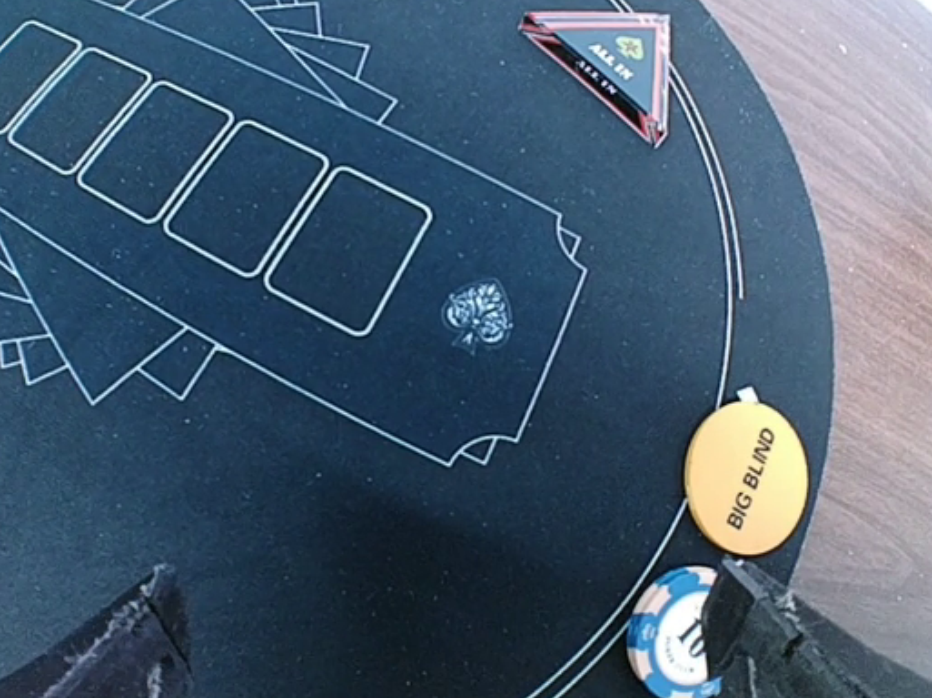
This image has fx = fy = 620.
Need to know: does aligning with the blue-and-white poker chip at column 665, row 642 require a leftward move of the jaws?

No

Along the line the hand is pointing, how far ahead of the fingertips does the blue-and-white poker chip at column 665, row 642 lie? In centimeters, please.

2.9

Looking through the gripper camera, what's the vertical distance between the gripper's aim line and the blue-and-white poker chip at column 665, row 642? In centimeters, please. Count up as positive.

-6.0

